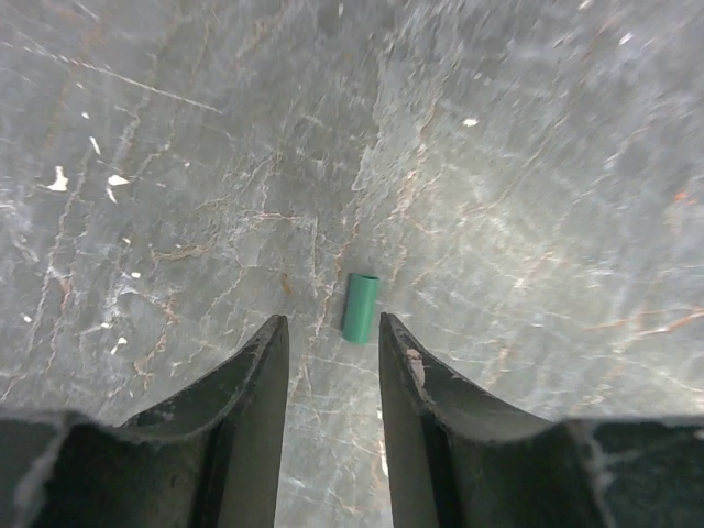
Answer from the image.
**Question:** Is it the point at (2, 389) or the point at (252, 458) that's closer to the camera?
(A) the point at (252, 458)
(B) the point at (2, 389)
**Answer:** (A)

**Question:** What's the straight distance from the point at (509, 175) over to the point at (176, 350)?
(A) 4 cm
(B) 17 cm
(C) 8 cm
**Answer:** (B)

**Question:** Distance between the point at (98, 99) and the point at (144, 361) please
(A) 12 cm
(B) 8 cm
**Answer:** (A)

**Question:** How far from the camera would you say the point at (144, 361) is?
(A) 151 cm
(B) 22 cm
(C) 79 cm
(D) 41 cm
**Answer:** (B)

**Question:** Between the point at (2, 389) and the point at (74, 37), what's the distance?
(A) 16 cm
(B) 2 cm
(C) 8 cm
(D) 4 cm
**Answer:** (A)

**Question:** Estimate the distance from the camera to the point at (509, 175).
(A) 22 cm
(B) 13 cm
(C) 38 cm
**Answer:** (A)

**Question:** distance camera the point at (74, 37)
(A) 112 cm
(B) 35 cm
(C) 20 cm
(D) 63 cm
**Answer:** (C)

